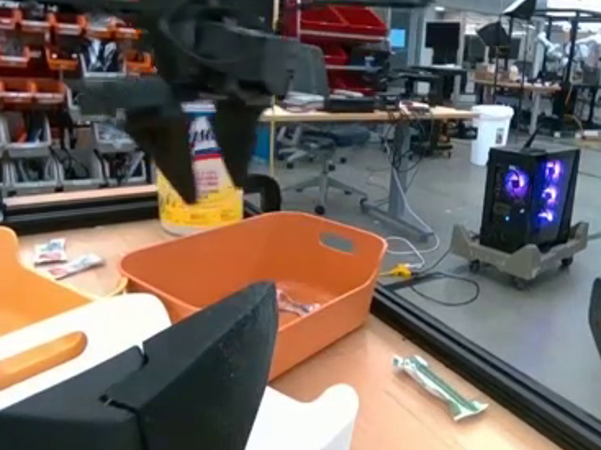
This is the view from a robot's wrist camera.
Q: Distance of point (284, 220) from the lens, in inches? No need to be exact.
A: 22 in from the camera.
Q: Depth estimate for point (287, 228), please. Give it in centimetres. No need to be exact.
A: About 56 cm from the camera.
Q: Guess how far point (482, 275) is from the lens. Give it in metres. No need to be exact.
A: Around 2.51 m.
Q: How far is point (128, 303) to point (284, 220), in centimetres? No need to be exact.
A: Roughly 22 cm in a straight line.
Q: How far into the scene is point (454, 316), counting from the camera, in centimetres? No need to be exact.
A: Roughly 215 cm.
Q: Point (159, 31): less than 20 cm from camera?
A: no
